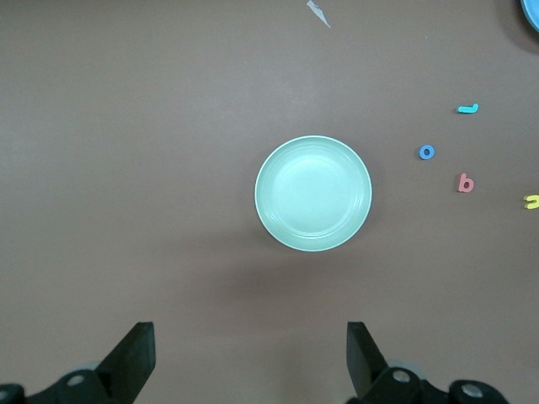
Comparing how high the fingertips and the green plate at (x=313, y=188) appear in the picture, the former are lower.
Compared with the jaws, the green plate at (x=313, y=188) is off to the right.
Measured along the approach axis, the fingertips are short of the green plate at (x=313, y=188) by 413 millimeters.
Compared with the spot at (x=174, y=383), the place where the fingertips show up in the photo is higher.
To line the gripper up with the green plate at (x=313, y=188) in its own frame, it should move 82 millimeters to the right and 55 millimeters up.
